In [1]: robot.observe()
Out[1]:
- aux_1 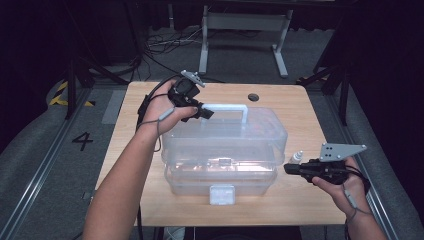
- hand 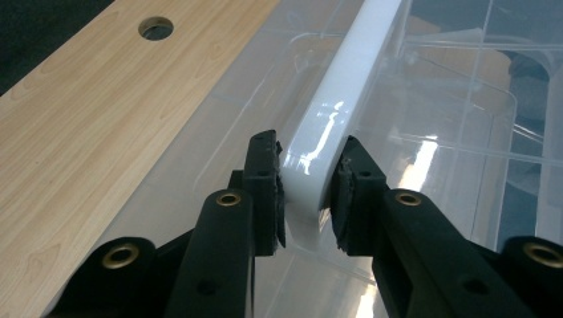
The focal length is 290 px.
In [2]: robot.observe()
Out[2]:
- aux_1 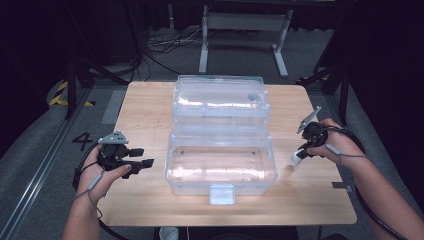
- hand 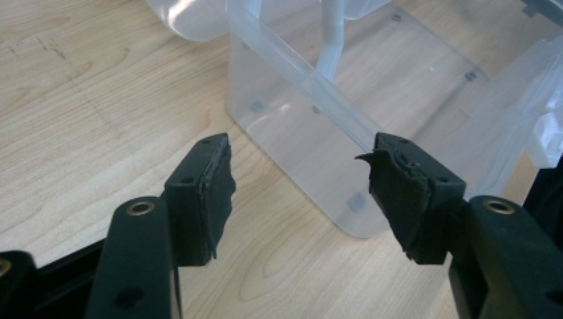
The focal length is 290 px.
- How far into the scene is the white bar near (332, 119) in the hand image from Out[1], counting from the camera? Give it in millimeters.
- about 98 millimetres
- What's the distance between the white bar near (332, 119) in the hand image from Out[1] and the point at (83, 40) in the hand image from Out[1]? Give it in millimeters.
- about 447 millimetres
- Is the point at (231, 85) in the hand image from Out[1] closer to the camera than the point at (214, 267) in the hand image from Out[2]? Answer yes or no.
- no
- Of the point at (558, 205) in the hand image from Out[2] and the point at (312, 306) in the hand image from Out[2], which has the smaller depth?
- the point at (312, 306) in the hand image from Out[2]
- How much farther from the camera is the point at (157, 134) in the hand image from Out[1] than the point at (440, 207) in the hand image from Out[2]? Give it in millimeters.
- 275 millimetres
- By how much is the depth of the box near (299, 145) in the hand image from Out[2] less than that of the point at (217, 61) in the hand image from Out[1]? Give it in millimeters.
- 207 millimetres
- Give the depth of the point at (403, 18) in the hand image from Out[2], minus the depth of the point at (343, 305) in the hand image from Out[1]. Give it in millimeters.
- 92 millimetres
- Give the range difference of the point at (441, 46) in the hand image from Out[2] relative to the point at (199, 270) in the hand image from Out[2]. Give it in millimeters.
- about 185 millimetres
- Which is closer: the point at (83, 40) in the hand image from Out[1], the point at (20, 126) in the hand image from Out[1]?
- the point at (20, 126) in the hand image from Out[1]
